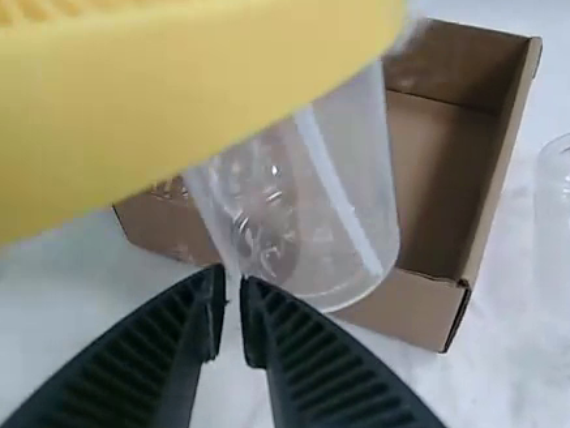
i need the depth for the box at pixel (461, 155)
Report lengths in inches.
13.7 inches.
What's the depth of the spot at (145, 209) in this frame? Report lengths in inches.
11.2 inches.
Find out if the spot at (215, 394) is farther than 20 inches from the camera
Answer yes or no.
No.
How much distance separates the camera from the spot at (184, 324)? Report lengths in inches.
4.5 inches.
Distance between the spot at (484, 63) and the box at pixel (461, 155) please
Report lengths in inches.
2.2 inches.
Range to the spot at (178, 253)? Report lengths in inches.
11.9 inches.
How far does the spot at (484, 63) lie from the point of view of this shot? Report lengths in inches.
13.7 inches.
